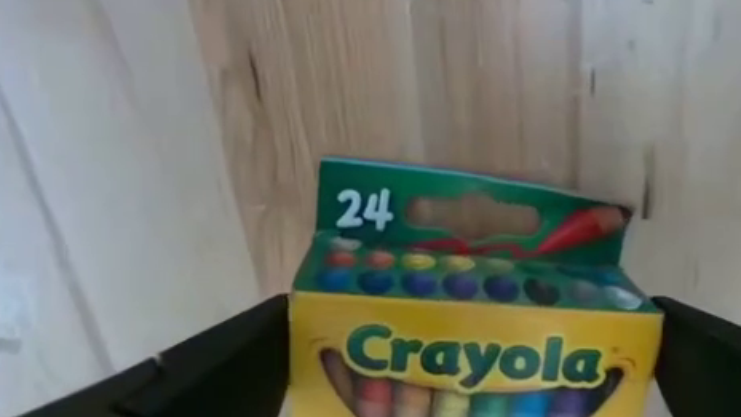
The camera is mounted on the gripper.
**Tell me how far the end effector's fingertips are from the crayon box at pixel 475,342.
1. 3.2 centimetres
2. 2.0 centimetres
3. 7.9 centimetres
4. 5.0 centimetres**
2.

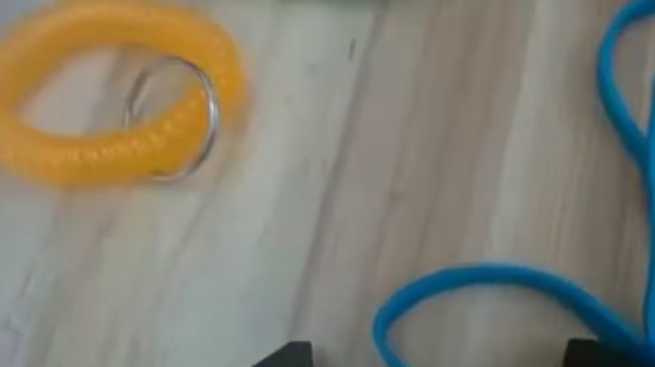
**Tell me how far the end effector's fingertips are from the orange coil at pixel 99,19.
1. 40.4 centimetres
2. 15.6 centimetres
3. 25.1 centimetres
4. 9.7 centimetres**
4.

